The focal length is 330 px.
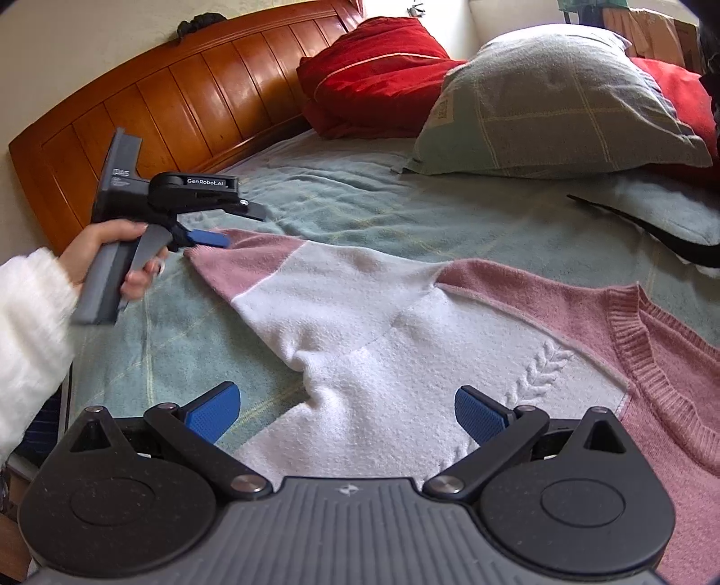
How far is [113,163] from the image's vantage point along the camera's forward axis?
22.3 cm

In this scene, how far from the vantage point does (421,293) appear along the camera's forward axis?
264mm

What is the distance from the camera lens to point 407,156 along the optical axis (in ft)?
1.801

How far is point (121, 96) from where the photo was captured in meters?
0.731

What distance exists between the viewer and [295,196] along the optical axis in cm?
54.2

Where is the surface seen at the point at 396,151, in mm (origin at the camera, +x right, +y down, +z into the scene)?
(93, -304, 591)

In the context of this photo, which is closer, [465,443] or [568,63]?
[465,443]

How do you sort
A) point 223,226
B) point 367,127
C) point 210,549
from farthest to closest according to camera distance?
point 367,127
point 223,226
point 210,549

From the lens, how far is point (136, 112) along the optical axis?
78.3 cm

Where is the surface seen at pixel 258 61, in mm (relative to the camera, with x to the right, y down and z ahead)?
(-330, -906, 948)

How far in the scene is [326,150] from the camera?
2.515ft

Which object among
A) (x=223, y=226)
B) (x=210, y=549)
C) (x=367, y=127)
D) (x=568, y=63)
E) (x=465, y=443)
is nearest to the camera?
(x=210, y=549)

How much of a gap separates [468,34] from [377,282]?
2.441 metres

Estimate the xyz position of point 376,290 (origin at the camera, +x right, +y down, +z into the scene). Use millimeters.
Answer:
(24, -16, 286)

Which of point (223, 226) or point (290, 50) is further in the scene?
point (290, 50)

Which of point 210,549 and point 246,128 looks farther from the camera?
point 246,128

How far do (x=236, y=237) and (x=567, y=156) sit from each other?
464 mm

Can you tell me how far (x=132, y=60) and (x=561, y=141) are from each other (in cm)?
122.9

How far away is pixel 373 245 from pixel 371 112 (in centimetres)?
51.0

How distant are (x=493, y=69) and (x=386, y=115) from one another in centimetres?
31.1

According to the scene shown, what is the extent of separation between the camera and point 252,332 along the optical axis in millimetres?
297

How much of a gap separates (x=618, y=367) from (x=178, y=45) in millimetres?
1358

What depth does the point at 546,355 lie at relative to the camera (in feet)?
0.594
